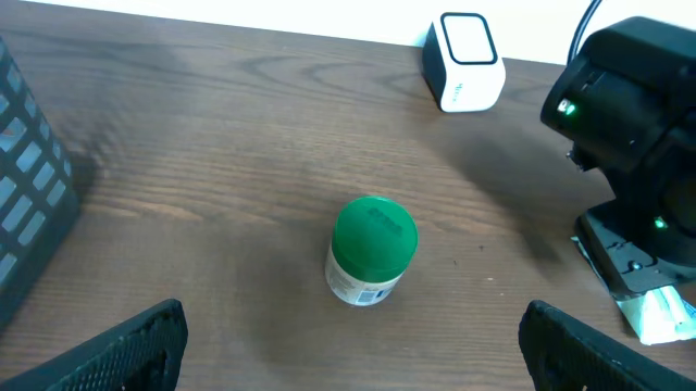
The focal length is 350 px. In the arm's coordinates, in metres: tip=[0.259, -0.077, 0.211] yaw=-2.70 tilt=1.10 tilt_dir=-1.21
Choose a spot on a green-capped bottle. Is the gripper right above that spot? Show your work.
Green-capped bottle: at (370, 249)
Where the gripper would land: below the image
Error right in the image: about 0.037 m
Error up in the image: about 0.094 m
Image right, in the arm's axes = (cos(yaw), sin(yaw)) = (cos(-2.70), sin(-2.70)) = (-0.904, -0.427)
Image up, in the arm's axes = (-sin(yaw), cos(yaw)) = (0.427, -0.904)
Move = error right * image right + error up * image up = 0.037 * (-0.904, -0.427) + 0.094 * (0.427, -0.904) = (0.007, -0.101) m
Target = tip + move = (0.259, -0.077) + (0.007, -0.101) = (0.266, -0.178) m
Distance to move = sqrt(0.007^2 + (-0.101)^2) = 0.101 m
Lined up (within 0.02 m)? 0.101 >= 0.02, so no
